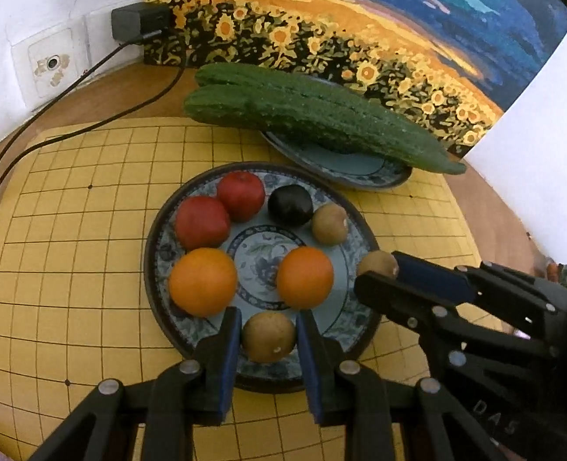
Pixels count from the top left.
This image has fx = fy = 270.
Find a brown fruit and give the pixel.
[269, 336]

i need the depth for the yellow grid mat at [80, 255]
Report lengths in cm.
13.2 cm

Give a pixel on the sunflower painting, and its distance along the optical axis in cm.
[365, 27], 22.1 cm

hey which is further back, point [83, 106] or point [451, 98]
point [451, 98]

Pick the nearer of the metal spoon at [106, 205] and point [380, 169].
not in this picture

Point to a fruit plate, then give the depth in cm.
[163, 255], 14.0 cm

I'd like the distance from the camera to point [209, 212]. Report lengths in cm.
13.5 cm

